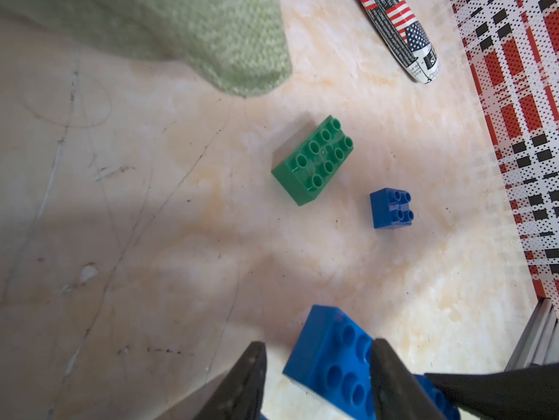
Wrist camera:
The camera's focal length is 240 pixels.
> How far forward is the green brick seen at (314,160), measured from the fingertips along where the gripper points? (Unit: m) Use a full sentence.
The forward distance from the fingertips along the gripper's pointing direction to the green brick seen at (314,160) is 0.107 m.
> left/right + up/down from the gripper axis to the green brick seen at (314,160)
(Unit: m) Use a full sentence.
To line the gripper up with the green brick seen at (314,160) in its own frame, it should move 0.002 m to the left and 0.043 m up.
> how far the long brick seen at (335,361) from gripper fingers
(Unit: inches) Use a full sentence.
The long brick seen at (335,361) lies roughly 0.5 in from the fingertips.
